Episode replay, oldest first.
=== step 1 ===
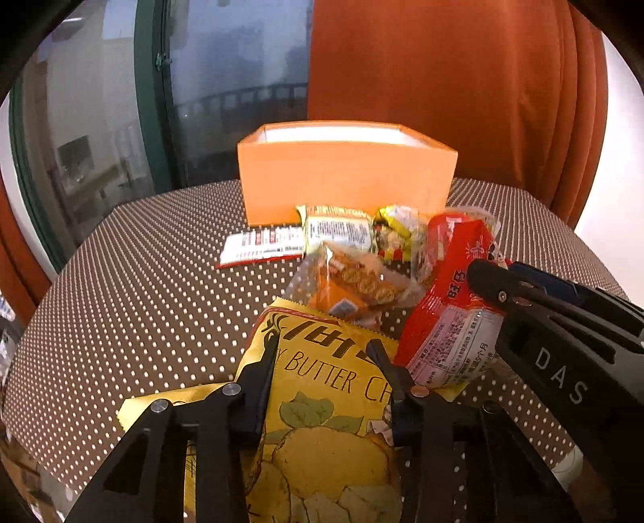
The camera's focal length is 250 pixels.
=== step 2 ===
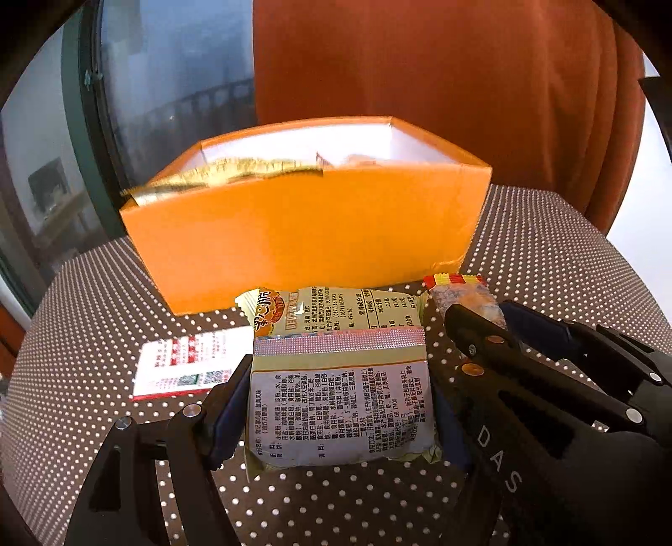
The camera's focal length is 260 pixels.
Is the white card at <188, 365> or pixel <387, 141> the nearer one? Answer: The white card at <188, 365>
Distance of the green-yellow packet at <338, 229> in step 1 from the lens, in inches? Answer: Approx. 11.3 inches
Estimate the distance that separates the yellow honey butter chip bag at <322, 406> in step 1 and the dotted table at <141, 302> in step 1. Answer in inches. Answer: Approx. 10.9 inches
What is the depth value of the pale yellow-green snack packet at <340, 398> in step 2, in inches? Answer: Approx. 3.5 inches
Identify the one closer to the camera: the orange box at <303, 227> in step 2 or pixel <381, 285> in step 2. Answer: The orange box at <303, 227> in step 2
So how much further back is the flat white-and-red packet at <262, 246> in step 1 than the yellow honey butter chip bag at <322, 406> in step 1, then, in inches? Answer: Approx. 8.9 inches
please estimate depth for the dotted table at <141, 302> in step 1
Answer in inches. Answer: Approx. 9.6 inches
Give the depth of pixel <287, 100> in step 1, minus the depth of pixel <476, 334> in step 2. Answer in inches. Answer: 17.7 inches
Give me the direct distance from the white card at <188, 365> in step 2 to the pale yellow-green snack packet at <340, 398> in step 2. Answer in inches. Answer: Approx. 6.4 inches
